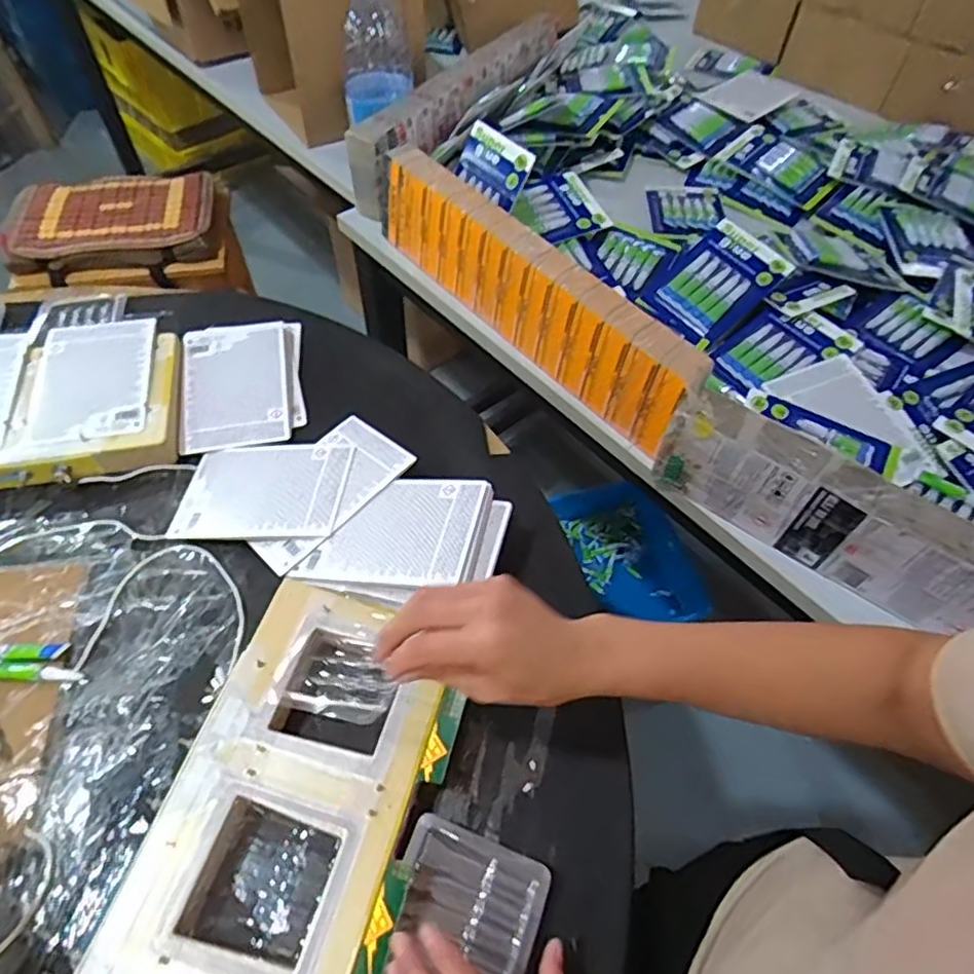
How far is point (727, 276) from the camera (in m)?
0.82
